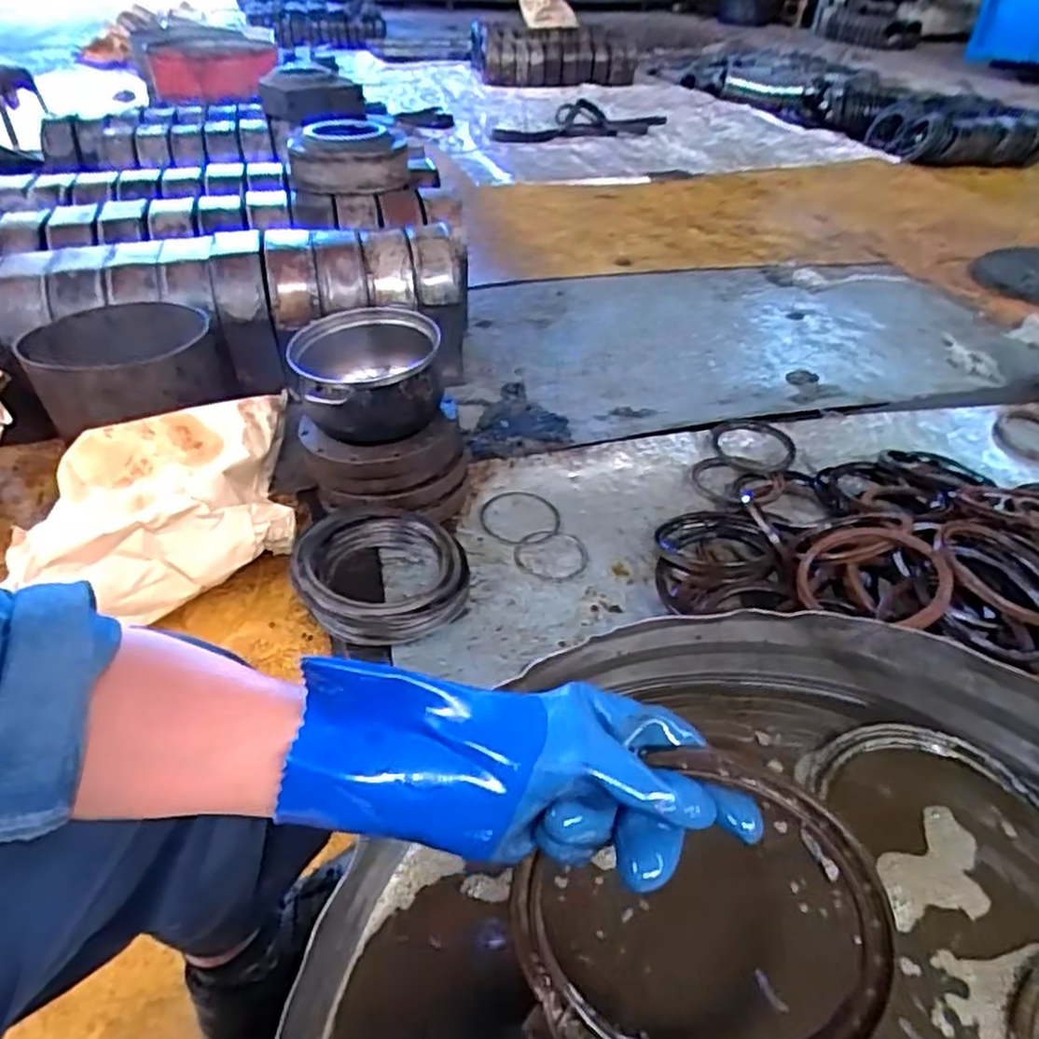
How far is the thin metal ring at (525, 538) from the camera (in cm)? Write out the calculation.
Opposite edges: (478, 519), (561, 519)
Real size ≈ 13.4 cm
Size in pixels = 561 - 478 = 83 px
Focal length ≈ 720 px
Depth = focal length * real size / size in pixels = 720 * 13.4 / 83 = 116.2 cm
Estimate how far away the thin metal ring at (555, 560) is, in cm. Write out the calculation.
Opposite edges: (513, 556), (588, 556)
Real size ≈ 11.7 cm
Size in pixels = 588 - 513 = 75 px
Depth = focal length * real size / size in pixels = 720 * 11.7 / 75 = 112.3 cm
